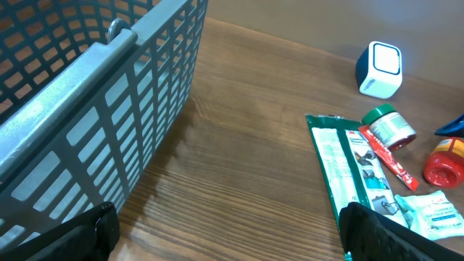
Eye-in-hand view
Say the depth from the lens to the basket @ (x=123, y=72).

16.8 cm

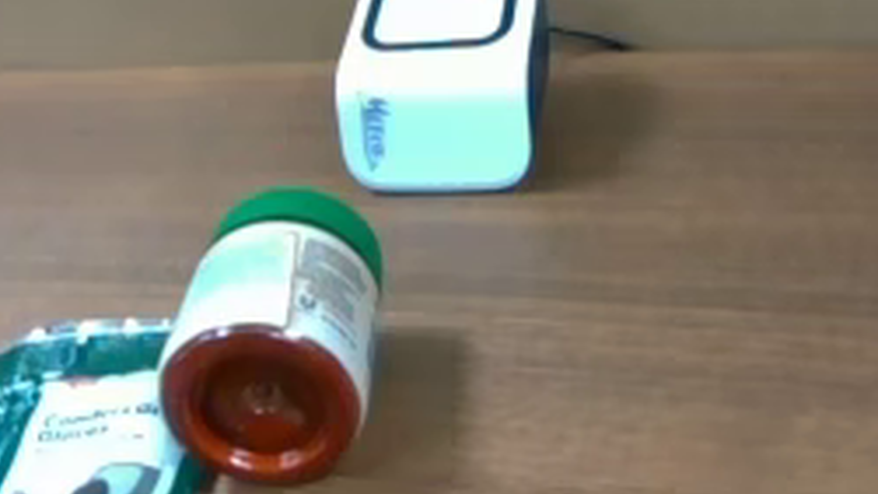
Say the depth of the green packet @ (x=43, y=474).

36.0 cm

